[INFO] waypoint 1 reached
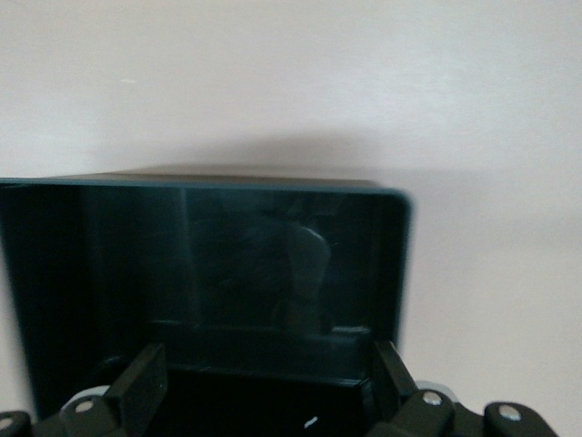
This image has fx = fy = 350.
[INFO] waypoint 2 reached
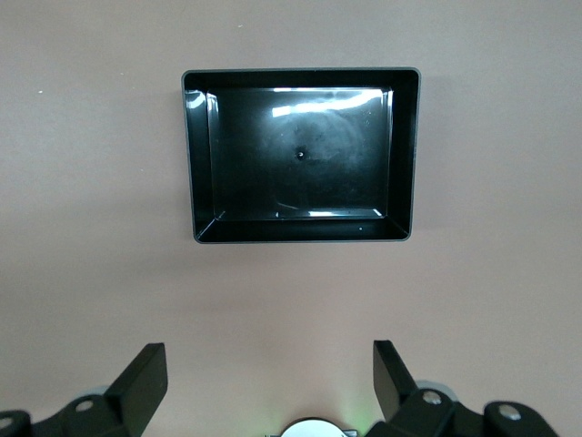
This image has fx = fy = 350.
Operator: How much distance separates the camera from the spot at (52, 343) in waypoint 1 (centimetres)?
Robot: It's 30.8 centimeters away.
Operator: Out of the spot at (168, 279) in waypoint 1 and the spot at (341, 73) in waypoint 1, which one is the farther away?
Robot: Looks like the spot at (168, 279) in waypoint 1.
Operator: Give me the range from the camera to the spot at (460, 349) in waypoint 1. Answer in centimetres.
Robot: Roughly 35.6 centimeters.
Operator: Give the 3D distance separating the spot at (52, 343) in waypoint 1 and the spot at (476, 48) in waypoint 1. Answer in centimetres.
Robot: About 44.3 centimeters.
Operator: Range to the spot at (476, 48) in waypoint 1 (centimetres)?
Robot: About 29.0 centimeters.
